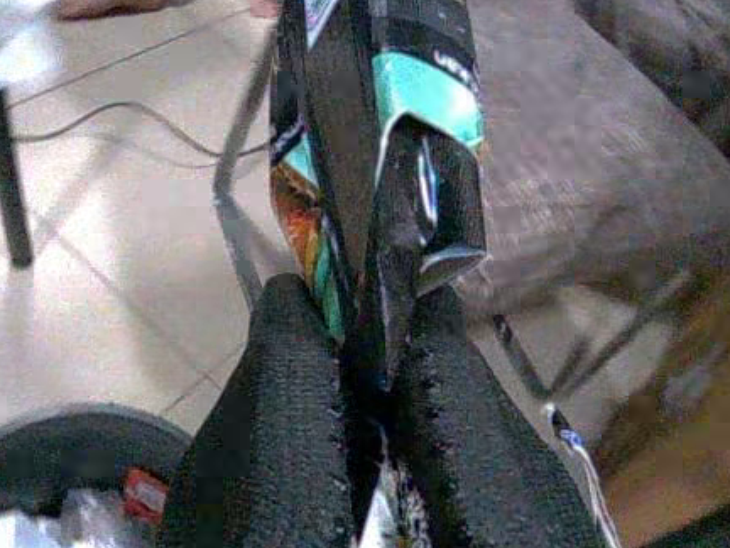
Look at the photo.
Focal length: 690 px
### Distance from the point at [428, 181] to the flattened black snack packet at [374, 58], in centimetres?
Approximately 1.8 cm

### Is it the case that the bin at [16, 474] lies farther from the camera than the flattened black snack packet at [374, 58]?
Yes

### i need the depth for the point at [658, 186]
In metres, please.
Approximately 0.570 m

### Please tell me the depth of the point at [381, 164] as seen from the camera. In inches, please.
Approximately 3.0 in

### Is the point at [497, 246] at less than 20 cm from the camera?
No

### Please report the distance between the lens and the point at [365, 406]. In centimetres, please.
Approximately 7.4 cm

